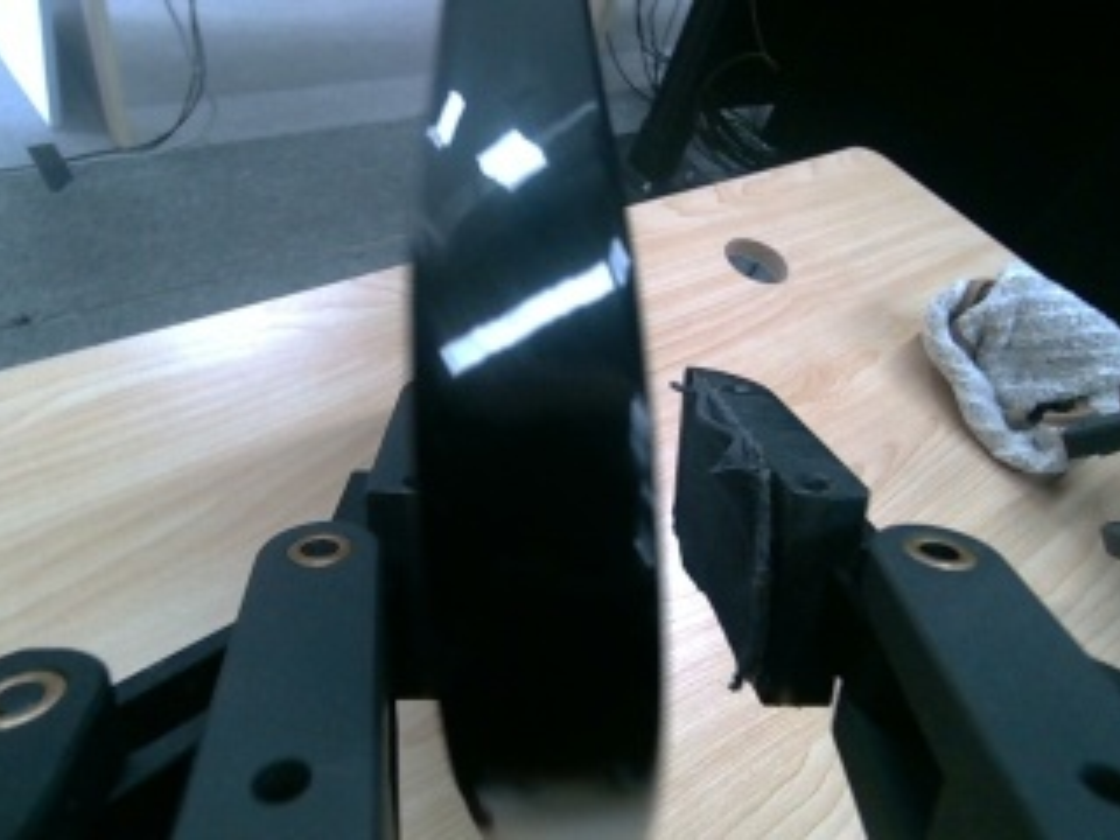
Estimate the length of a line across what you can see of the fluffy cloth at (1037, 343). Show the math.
True span ≈ 9.5 cm
Opposite edges: (966, 419), (1079, 300)
Apparent span = √((1079 - 966)² + (419 - 300)²) = 164 px
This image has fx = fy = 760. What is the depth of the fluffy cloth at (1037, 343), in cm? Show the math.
Distance = focal length × true span / apparent span = 760 × 9.5 / 164 = 44.0 cm
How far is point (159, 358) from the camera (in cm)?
38.8
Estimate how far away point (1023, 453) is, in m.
0.453
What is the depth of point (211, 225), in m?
1.396
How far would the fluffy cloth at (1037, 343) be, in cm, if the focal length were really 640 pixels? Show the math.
Distance = focal length × true span / apparent span = 640 × 9.5 / 164 = 37.1 cm
